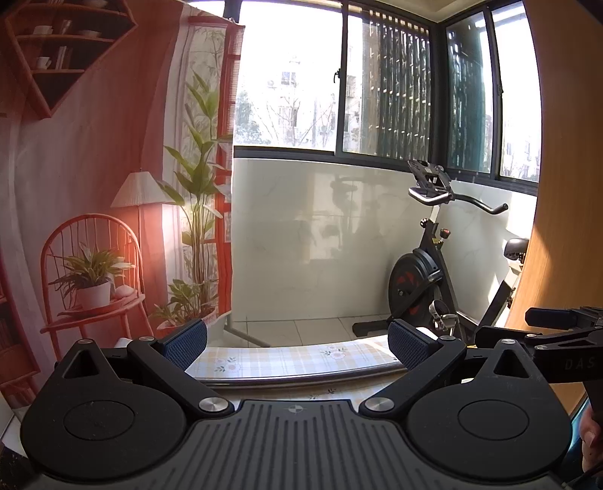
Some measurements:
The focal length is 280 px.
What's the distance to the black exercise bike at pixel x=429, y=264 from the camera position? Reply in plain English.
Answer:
Looking through the camera, the black exercise bike at pixel x=429, y=264 is about 1335 millimetres away.
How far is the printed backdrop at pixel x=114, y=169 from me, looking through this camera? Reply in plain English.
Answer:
The camera's distance to the printed backdrop at pixel x=114, y=169 comes out to 788 millimetres.
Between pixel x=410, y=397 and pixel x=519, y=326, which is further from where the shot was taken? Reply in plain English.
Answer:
Given pixel x=519, y=326 and pixel x=410, y=397, the farther one from the lens is pixel x=519, y=326.
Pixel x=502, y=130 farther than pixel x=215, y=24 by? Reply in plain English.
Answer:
Taking pixel x=215, y=24 as the reference, pixel x=502, y=130 is farther away by 260 millimetres.
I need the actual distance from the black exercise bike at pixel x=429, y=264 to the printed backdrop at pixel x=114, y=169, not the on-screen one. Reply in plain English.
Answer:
The black exercise bike at pixel x=429, y=264 and the printed backdrop at pixel x=114, y=169 are 1458 millimetres apart.
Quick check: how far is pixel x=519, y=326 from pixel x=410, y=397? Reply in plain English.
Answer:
A string stretched from pixel x=519, y=326 to pixel x=410, y=397 would measure 691 millimetres.
